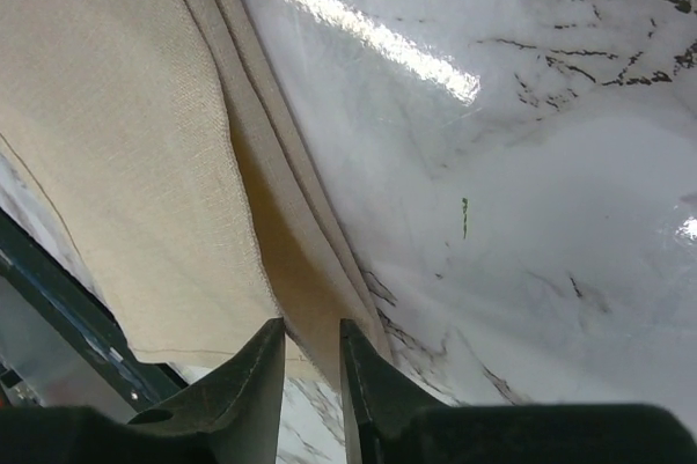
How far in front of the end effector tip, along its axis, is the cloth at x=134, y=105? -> About 0.097m
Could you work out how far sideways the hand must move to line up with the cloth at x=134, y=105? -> Left 0.076m
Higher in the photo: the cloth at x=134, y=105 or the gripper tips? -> The cloth at x=134, y=105
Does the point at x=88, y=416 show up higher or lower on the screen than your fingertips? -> Lower
